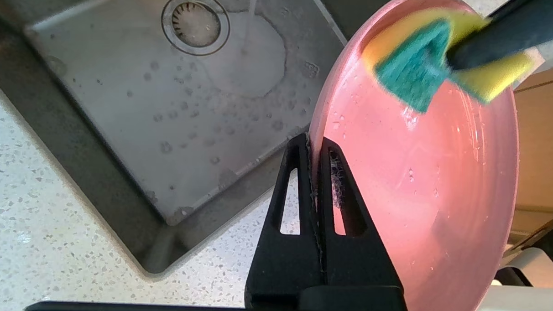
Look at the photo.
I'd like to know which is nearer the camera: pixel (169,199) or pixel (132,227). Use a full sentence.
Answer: The nearer to the camera, of pixel (169,199) and pixel (132,227), is pixel (132,227).
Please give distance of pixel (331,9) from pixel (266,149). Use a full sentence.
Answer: Pixel (331,9) and pixel (266,149) are 32.0 centimetres apart.
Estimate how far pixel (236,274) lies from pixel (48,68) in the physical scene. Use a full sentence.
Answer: Pixel (48,68) and pixel (236,274) are 40.9 centimetres apart.
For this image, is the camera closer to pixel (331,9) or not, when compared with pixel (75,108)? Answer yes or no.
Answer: No.
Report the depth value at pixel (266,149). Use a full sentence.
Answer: The distance from the camera to pixel (266,149) is 52.9 centimetres.
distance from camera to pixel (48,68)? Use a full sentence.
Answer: From the viewpoint of this photo, pixel (48,68) is 43.9 centimetres away.
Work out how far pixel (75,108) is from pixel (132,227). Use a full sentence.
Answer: Between pixel (75,108) and pixel (132,227), the distance is 23.0 centimetres.
